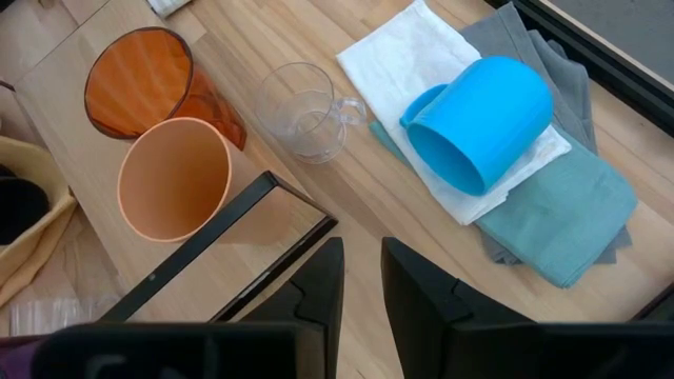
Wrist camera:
Is the bright blue mug inside 450 mm of the manipulator's finger tips?
1. Yes
2. No
1
